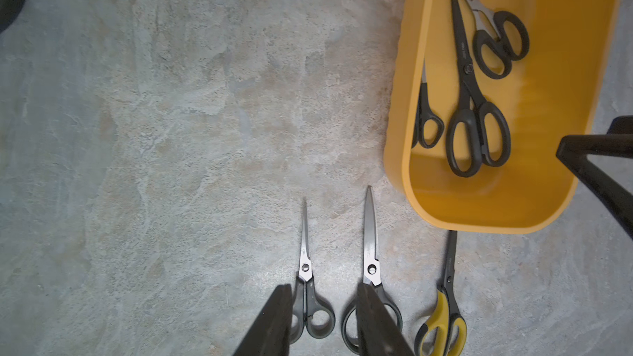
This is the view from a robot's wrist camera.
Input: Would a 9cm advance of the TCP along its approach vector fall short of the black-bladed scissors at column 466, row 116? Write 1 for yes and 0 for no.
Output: 1
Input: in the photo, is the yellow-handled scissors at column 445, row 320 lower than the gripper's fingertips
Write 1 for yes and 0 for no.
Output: 1
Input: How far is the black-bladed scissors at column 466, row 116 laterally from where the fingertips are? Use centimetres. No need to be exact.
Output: right 14
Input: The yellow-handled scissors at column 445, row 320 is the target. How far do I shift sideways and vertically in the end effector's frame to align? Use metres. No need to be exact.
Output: right 0.13, down 0.18
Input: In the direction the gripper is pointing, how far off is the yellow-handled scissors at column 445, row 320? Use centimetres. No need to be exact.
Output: 9
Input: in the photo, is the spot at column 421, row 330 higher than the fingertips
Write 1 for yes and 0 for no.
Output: 0
